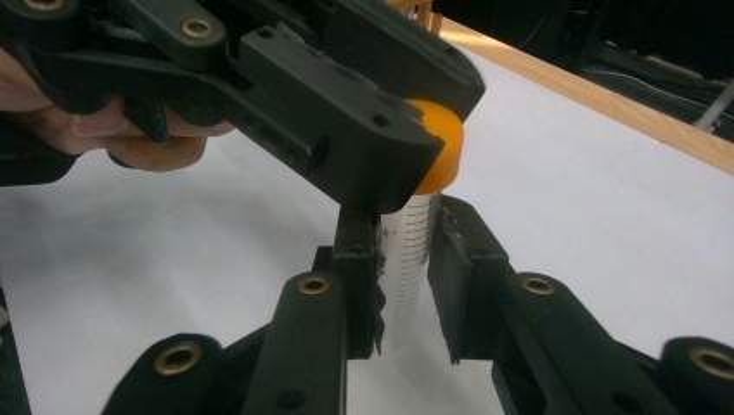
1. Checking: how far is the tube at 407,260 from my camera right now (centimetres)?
approx. 9.1 cm
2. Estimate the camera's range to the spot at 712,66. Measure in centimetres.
approx. 167.1 cm
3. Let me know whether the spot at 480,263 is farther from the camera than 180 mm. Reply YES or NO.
NO
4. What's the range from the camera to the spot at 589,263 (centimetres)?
approx. 26.2 cm
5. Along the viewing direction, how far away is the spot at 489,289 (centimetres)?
approx. 7.6 cm
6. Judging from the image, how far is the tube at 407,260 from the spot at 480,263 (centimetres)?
approx. 2.1 cm
